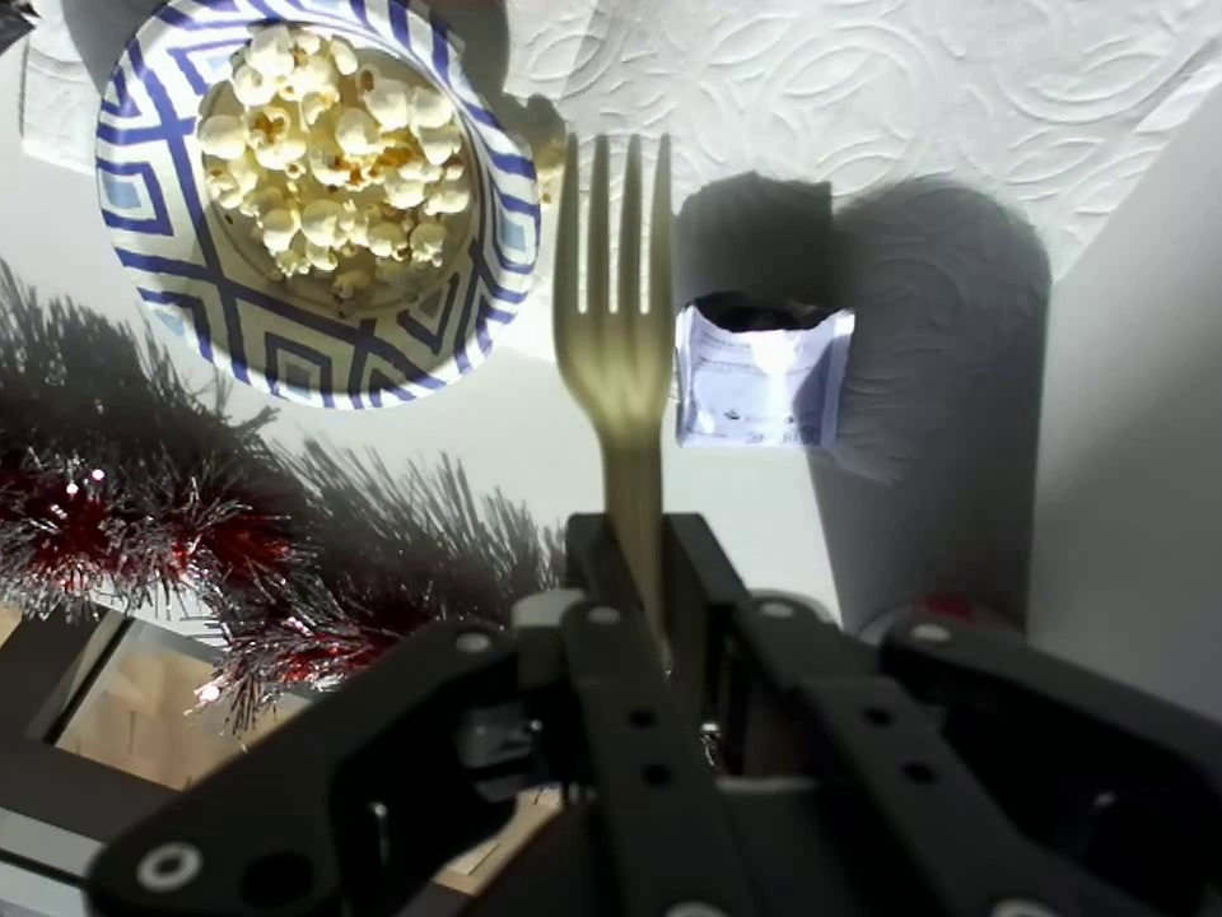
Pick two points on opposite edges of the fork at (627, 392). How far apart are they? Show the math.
Physical size ≈ 2.1 cm
Endpoints: (569, 392), (668, 392)
Apparent size = 668 − 569 = 99 px
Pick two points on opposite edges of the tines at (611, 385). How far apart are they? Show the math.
Physical size ≈ 2.1 cm
Endpoints: (565, 385), (668, 385)
Apparent size = 668 − 565 = 103 px
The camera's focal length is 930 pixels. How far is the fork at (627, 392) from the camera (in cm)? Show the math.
Distance = focal length × physical size / apparent size = 930 × 2.1 / 99 = 19.7 cm
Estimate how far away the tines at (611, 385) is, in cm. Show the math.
Distance = focal length × physical size / apparent size = 930 × 2.1 / 103 = 19.0 cm
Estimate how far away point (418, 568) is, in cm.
45.5
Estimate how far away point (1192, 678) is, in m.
0.413
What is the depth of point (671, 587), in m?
0.162
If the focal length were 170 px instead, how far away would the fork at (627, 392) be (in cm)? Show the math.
Distance = focal length × physical size / apparent size = 170 × 2.1 / 99 = 3.6 cm
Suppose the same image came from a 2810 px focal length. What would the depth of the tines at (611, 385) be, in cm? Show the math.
Distance = focal length × physical size / apparent size = 2810 × 2.1 / 103 = 57.3 cm
